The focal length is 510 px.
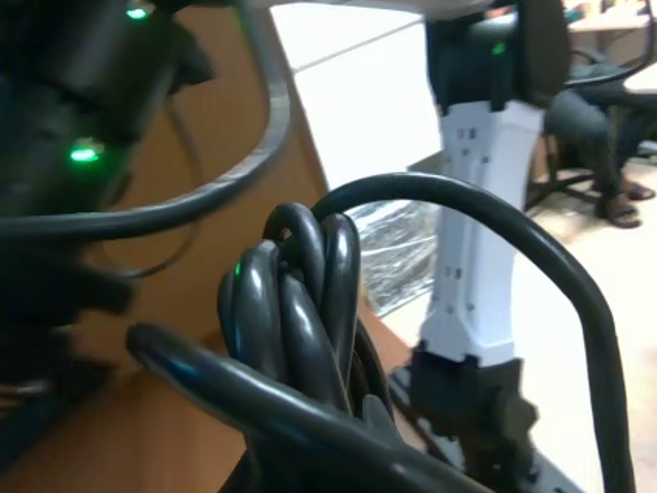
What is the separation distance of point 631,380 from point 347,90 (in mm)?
1750

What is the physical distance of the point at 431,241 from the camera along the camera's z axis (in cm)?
242.1

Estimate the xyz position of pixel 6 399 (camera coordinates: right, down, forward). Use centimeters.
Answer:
(-10.6, 5.1, 16.8)

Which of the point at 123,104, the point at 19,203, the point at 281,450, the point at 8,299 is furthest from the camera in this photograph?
the point at 123,104

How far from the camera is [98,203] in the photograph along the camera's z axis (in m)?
0.20

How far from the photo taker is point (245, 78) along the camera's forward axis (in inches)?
31.98

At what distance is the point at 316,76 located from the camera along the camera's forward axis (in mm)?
2423

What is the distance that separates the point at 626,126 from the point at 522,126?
2452 millimetres

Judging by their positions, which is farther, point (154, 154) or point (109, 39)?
point (154, 154)

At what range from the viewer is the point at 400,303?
2.36m

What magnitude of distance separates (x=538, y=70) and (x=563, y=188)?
266.9cm

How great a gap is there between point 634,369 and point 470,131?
1.63m

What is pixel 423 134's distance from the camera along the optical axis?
8.897 ft

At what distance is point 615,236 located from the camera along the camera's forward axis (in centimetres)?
230.0

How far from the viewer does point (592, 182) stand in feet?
7.83

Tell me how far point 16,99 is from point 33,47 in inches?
0.80

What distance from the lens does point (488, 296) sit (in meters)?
0.38

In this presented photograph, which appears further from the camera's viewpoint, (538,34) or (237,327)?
(538,34)

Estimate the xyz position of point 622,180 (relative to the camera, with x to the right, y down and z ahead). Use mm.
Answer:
(1400, -313, 2350)

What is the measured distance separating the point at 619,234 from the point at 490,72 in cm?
231.9

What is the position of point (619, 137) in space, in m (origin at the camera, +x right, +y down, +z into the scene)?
(1.384, -0.520, 2.346)

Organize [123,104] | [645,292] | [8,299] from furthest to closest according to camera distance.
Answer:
[645,292], [123,104], [8,299]
